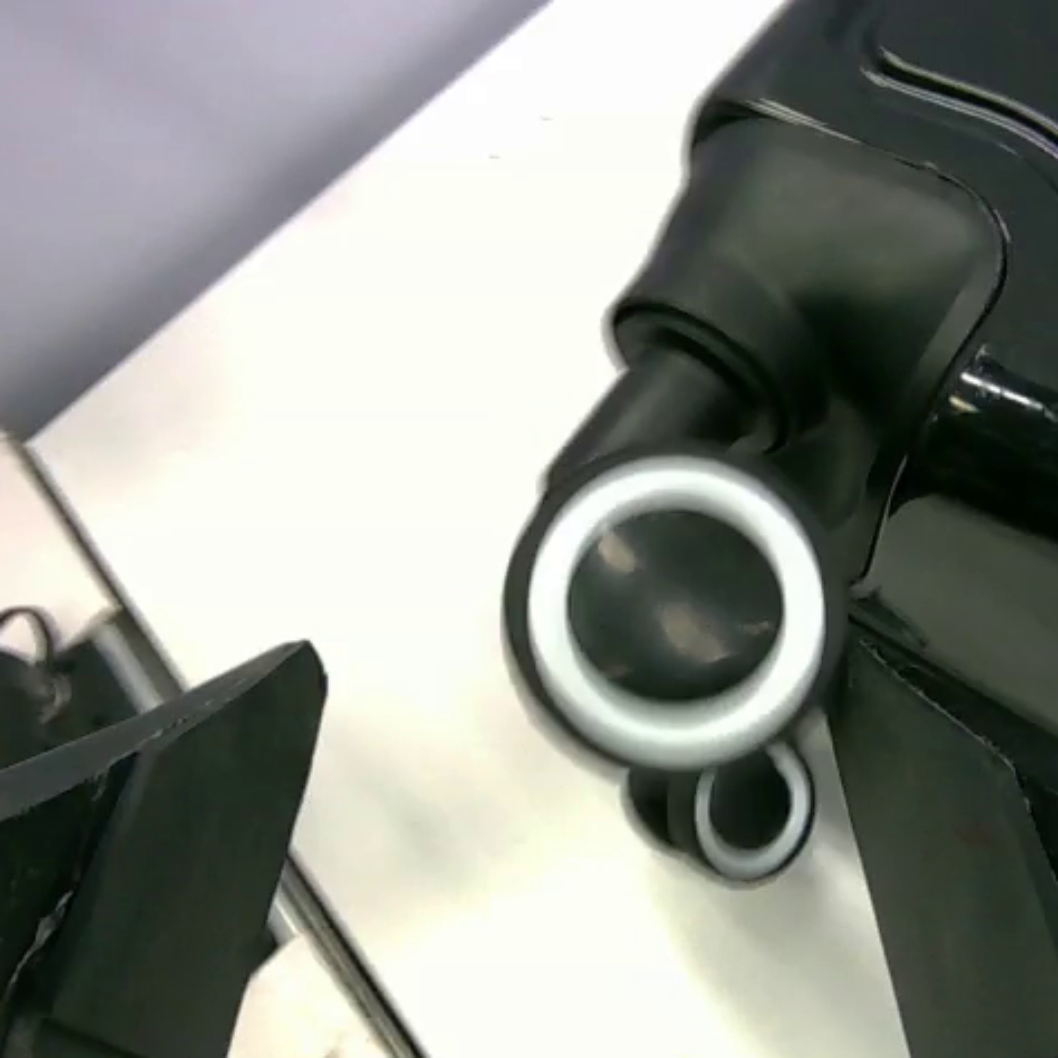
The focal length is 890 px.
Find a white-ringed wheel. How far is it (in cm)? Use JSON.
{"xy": [666, 606], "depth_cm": 12.7}
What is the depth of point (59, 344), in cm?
55.0
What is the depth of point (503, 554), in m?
0.417
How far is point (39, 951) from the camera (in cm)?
7.6
